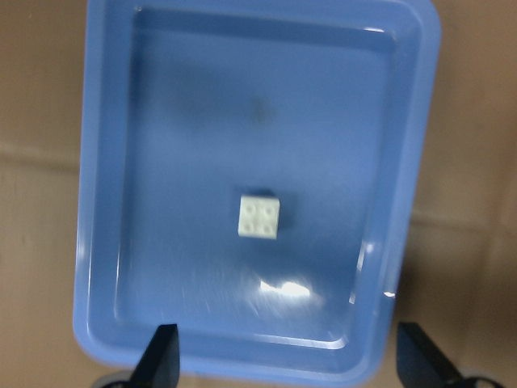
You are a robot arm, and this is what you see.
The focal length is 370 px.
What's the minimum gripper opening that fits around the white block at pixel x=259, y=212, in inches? 1.3 in or so.
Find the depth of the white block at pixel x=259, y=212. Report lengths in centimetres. I'd estimate 31.3 cm.
